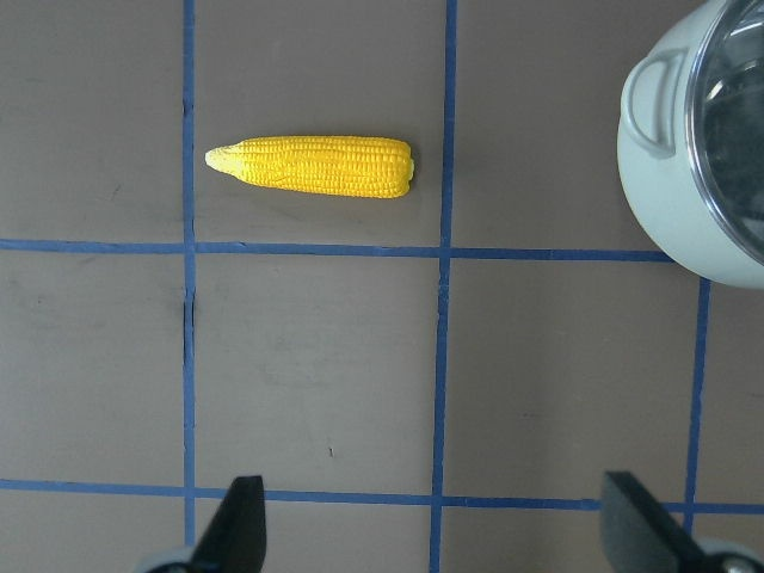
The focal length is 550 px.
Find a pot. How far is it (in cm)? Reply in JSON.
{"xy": [690, 130], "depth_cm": 36.8}
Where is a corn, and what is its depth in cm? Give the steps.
Location: (349, 166)
Opposite edges: (205, 159), (413, 169)
Span in the image = sqrt((413 - 205)^2 + (169 - 159)^2) = 208 px
True span: about 18.4 cm
Depth = focal length * true span / span in the image = 550 * 18.4 / 208 = 48.7 cm
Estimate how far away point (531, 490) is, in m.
0.526
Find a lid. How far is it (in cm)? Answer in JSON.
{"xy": [725, 92], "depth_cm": 45.6}
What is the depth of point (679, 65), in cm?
38.2
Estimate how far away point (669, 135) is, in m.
0.384
